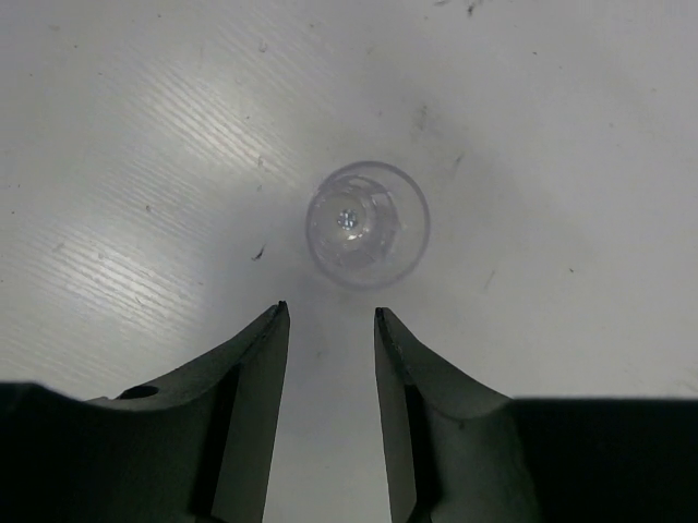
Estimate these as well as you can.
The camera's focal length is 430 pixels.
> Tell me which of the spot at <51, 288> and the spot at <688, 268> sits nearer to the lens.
The spot at <51, 288>.
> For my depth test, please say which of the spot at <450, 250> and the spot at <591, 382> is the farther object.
The spot at <591, 382>.
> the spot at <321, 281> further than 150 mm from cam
Yes.
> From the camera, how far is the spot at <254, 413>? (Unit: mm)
100 mm.
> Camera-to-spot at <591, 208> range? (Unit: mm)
322 mm.
